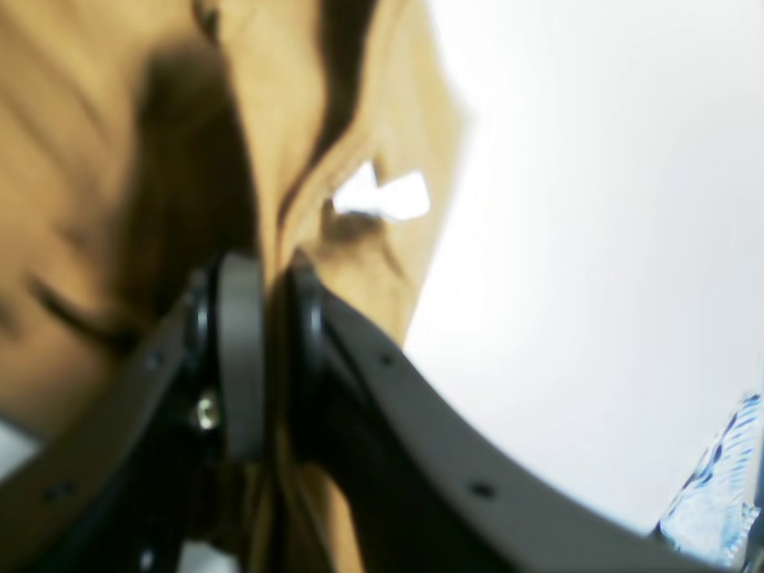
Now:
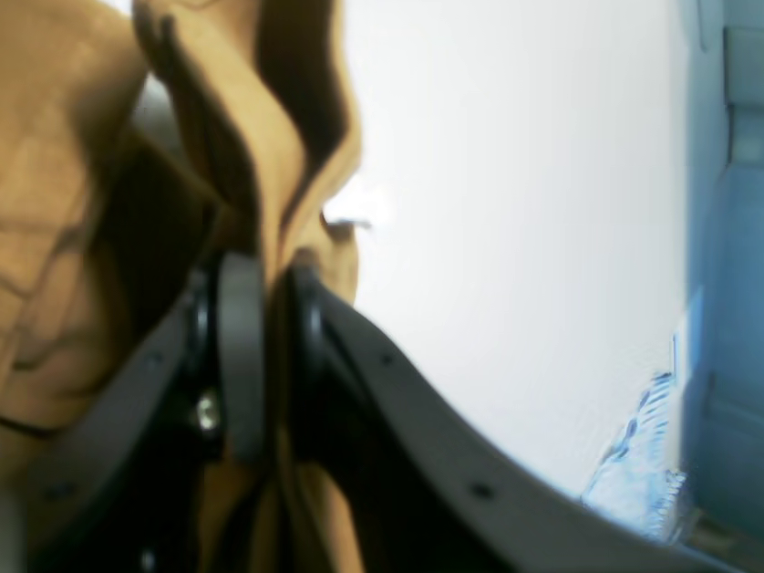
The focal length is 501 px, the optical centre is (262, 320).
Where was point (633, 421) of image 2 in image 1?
[718, 446]
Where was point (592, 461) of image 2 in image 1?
[673, 485]
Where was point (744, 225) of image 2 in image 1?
out of view
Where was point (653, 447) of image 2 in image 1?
[735, 476]
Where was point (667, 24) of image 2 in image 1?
[760, 27]
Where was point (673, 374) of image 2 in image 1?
[761, 397]
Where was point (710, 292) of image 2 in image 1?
out of view
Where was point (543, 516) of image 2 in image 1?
on the gripper
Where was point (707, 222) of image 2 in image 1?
out of view
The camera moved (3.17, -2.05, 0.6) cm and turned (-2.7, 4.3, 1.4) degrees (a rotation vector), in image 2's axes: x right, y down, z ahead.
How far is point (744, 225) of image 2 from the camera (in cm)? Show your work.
In image 1: out of view, so can't triangulate
Estimated depth ≈ 61.2 cm
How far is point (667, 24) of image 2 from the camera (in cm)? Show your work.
In image 1: (760, 27)
Lens distortion: too large to triangulate
Estimated depth ≈ 39.0 cm
